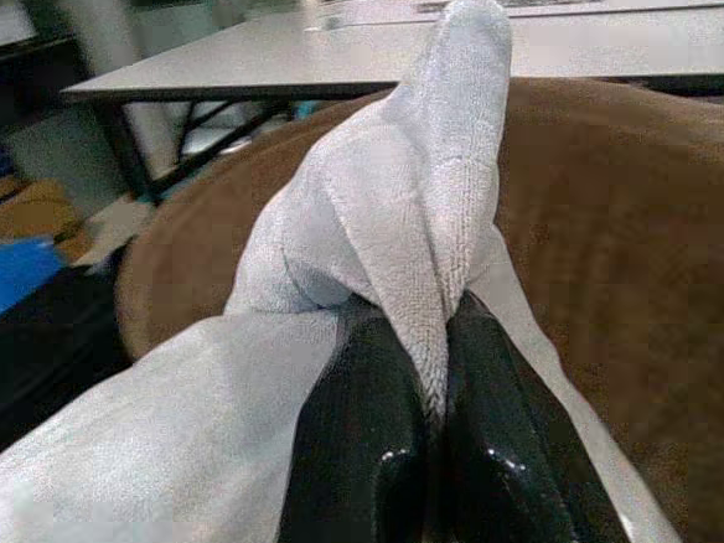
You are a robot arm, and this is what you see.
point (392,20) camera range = 1000 mm
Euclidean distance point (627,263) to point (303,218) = 393 mm
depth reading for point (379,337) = 68 mm
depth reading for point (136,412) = 111 mm
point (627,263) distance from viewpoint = 418 mm
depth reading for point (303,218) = 104 mm
